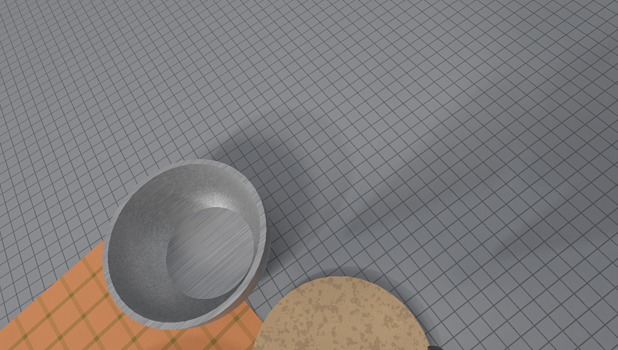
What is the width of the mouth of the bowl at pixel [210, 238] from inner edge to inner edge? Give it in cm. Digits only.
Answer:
7.8
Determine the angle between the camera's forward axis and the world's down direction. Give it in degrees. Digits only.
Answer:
25
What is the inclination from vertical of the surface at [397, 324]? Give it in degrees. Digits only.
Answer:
90
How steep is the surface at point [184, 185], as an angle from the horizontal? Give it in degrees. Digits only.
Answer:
71
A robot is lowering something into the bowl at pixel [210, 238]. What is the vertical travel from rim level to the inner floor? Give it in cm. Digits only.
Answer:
3.3
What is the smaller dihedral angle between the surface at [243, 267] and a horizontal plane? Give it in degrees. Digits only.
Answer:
1
